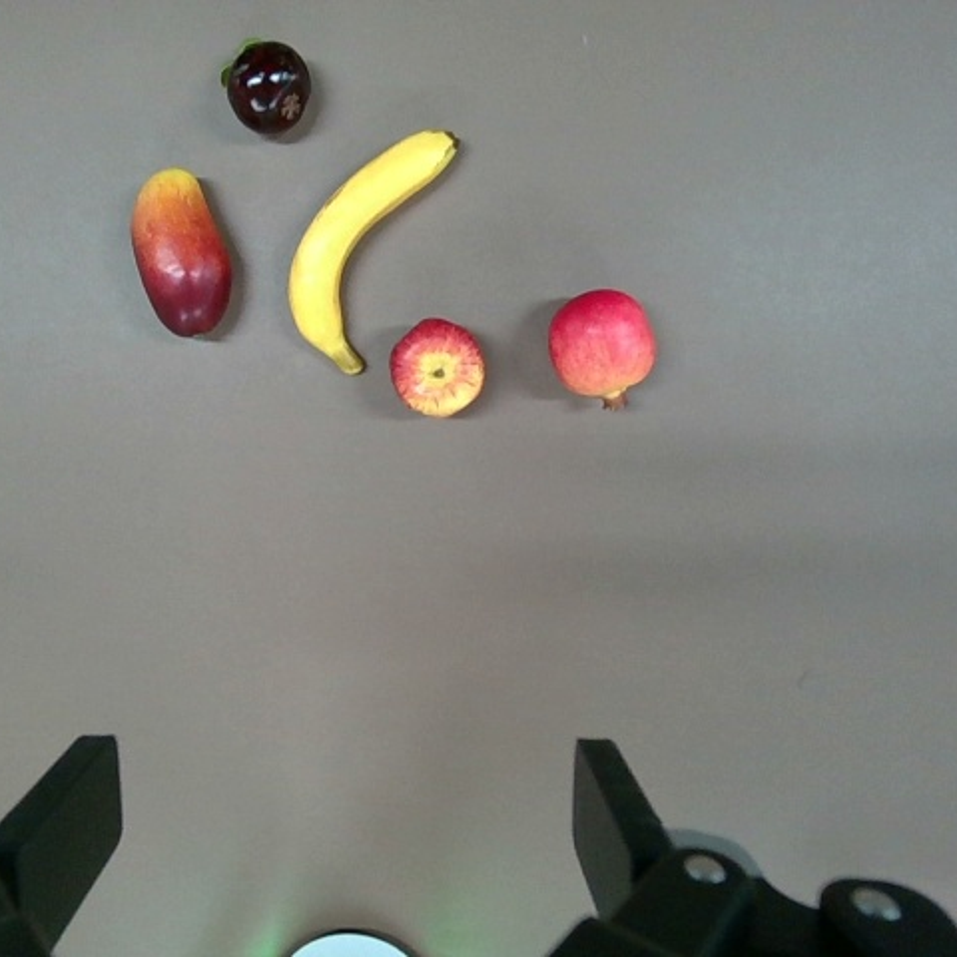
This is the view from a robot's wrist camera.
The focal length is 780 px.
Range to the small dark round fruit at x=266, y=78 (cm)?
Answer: 53.7
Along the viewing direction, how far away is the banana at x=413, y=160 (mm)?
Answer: 559
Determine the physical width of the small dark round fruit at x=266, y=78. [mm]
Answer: 57
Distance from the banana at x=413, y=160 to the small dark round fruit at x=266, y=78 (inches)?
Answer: 4.6
